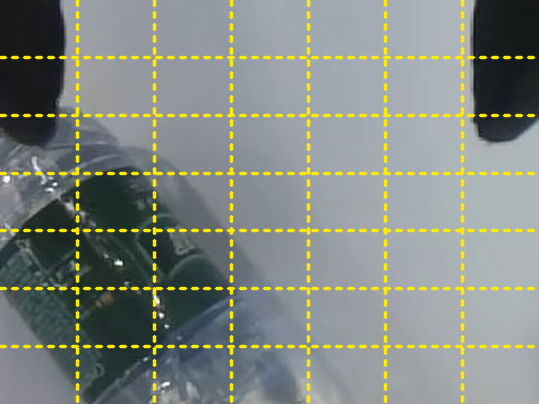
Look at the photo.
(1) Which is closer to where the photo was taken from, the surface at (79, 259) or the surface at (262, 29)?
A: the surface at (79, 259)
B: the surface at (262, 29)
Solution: A
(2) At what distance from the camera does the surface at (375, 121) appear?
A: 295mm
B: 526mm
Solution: A
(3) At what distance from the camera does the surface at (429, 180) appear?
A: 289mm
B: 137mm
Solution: A
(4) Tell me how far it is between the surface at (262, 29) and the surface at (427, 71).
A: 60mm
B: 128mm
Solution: A
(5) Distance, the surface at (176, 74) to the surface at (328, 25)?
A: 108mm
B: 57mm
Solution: B
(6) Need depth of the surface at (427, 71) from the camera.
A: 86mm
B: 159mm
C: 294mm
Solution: C
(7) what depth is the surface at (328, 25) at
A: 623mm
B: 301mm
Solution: B
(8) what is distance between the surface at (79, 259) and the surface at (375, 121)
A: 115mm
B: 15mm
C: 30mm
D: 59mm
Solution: A
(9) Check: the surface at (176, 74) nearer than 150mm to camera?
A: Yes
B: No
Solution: B
